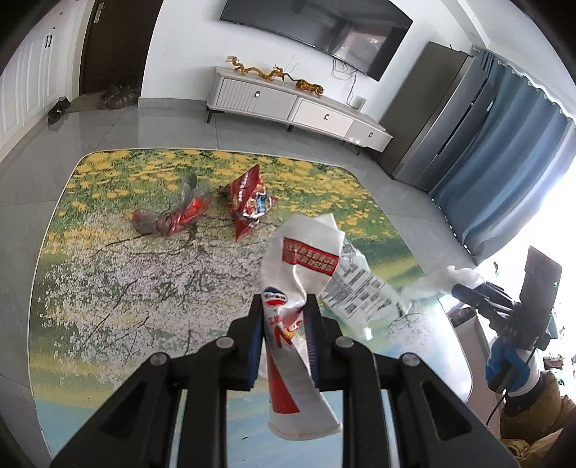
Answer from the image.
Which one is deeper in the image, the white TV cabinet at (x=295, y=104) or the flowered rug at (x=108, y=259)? The white TV cabinet
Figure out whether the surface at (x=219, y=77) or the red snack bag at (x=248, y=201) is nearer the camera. The red snack bag at (x=248, y=201)
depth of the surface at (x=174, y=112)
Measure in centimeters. About 136cm
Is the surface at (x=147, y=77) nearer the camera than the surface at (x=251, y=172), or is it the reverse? The surface at (x=251, y=172)
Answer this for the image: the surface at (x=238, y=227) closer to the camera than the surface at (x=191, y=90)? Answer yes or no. Yes
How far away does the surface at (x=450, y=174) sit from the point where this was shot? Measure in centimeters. About 209cm
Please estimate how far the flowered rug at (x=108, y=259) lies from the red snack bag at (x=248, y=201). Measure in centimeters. About 18cm
